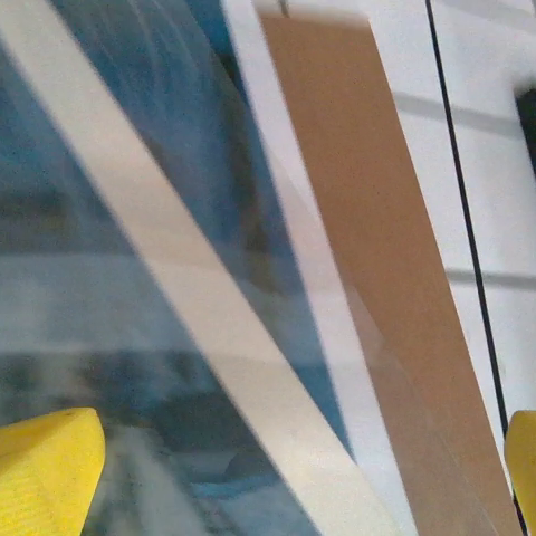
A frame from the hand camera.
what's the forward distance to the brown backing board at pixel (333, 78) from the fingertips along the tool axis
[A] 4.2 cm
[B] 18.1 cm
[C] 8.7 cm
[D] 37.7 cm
[B] 18.1 cm
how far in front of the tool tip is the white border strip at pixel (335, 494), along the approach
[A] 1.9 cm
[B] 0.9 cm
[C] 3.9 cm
[C] 3.9 cm
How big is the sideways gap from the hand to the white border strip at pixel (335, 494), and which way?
right 1.2 cm
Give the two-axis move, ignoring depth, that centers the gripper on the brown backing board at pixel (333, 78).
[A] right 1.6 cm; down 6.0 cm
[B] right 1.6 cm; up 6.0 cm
[B] right 1.6 cm; up 6.0 cm
